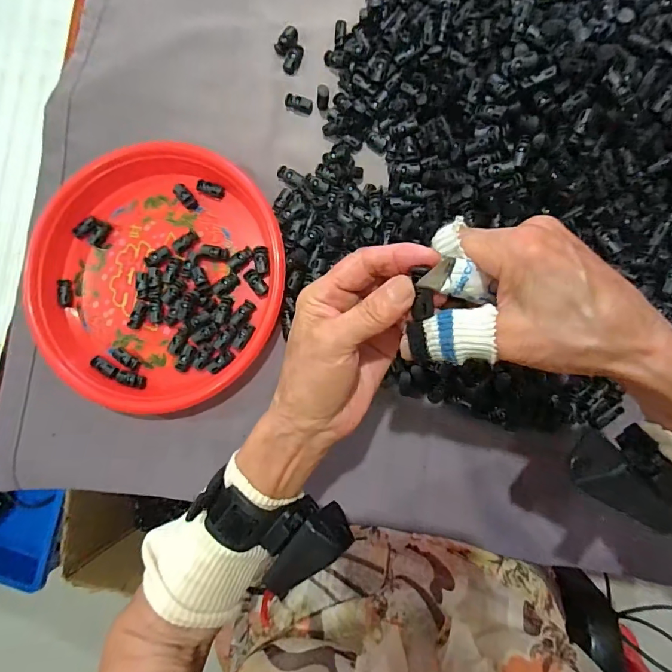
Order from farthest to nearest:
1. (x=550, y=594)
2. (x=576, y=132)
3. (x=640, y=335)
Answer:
(x=550, y=594)
(x=576, y=132)
(x=640, y=335)

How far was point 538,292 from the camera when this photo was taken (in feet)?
0.613

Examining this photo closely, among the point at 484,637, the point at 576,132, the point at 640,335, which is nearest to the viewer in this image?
the point at 640,335

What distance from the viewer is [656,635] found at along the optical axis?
56.3 centimetres

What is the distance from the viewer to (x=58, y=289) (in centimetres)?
42.4

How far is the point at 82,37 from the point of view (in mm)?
445

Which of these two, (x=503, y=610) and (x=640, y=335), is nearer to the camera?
(x=640, y=335)

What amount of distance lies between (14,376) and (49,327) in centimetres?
7.5

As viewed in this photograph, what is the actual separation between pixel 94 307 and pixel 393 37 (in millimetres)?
396

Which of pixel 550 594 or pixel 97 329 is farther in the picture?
pixel 97 329

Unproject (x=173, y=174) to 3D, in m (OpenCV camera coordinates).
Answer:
(-0.164, -0.163, 0.416)

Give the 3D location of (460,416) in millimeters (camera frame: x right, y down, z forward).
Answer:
(114, 74, 377)

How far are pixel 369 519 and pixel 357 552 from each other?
33 mm

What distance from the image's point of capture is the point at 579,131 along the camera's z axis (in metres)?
0.336

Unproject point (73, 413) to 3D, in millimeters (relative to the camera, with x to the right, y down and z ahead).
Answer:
(-269, 79, 421)

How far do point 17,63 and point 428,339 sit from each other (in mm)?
570

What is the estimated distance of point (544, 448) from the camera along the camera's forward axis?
36.4 cm

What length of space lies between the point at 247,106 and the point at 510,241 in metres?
0.348

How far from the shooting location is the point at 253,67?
1.379 ft

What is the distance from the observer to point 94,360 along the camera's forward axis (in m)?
0.412

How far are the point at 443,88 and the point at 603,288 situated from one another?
292 mm

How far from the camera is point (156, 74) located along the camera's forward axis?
0.431m

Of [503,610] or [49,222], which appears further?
[49,222]
